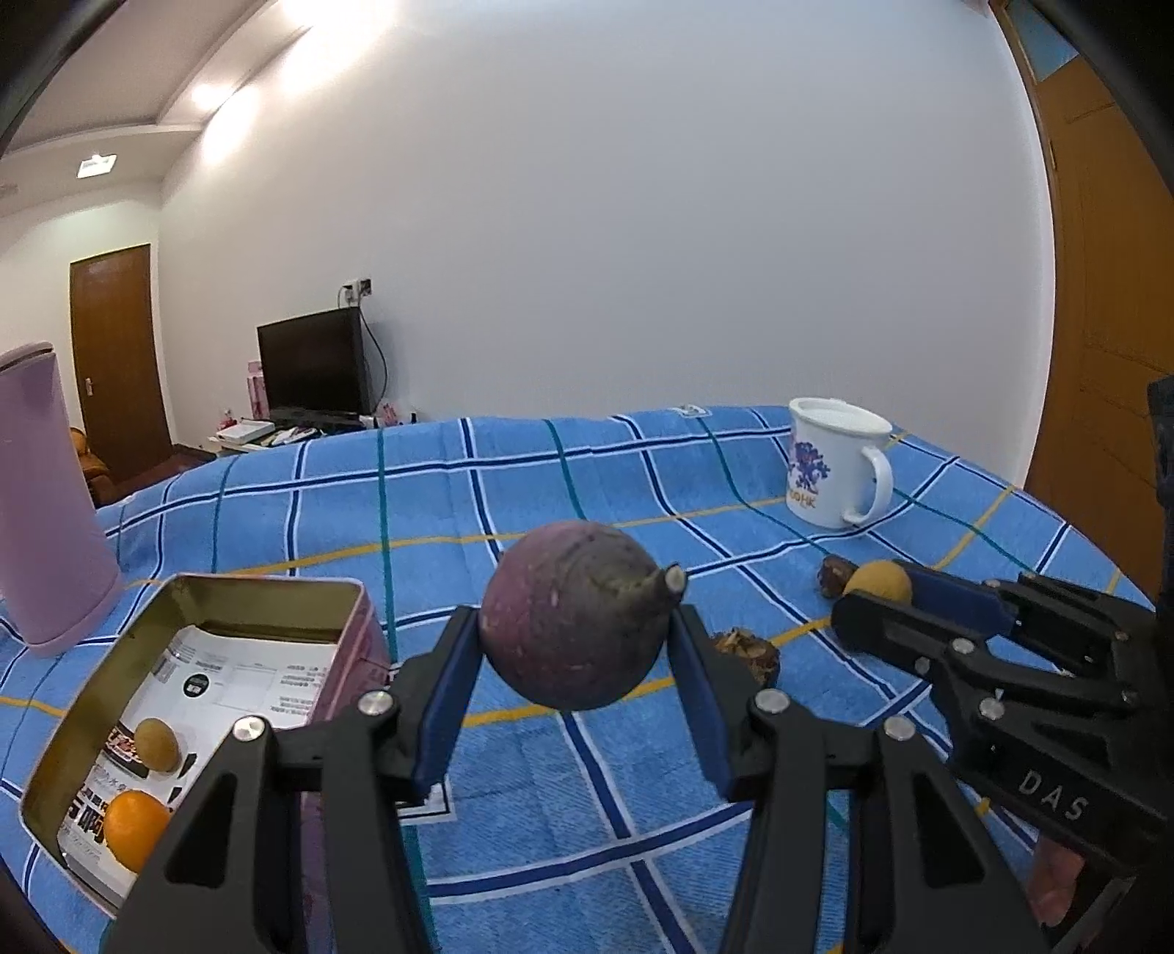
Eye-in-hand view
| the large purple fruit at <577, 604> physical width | 1.7 inches |
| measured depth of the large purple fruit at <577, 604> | 3.8 inches |
